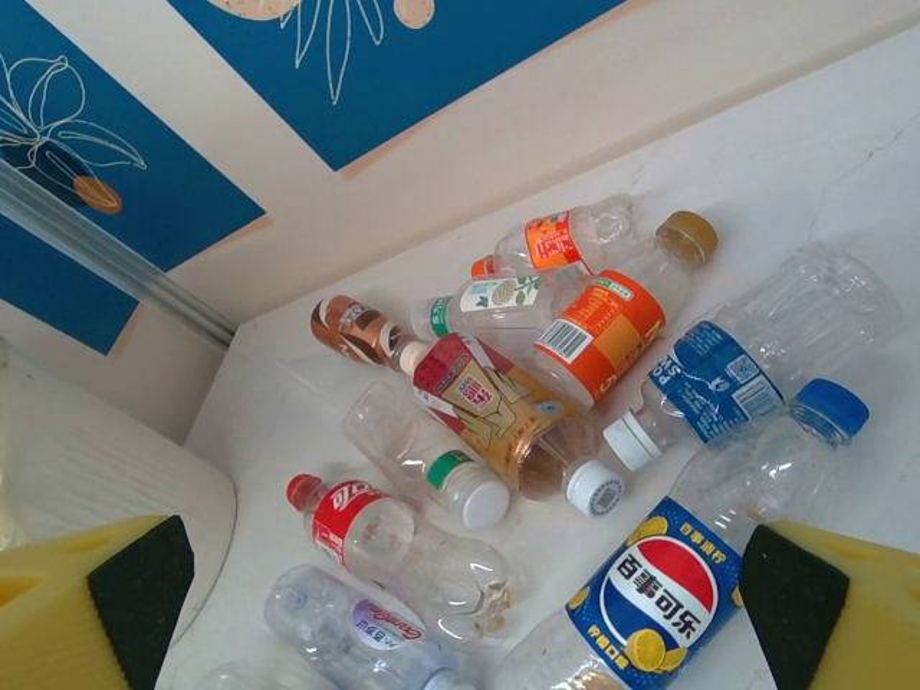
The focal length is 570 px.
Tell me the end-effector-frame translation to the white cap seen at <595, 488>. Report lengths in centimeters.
right: 7.5 cm / down: 14.3 cm / forward: 17.9 cm
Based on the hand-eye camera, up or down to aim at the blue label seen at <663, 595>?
down
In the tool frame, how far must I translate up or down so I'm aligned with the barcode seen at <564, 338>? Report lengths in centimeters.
down: 9.0 cm
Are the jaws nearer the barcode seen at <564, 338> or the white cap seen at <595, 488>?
the white cap
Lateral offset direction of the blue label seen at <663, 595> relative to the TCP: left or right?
right
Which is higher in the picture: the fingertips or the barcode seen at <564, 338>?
the barcode seen at <564, 338>
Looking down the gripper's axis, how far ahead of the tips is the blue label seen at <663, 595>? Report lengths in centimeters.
10.8 cm
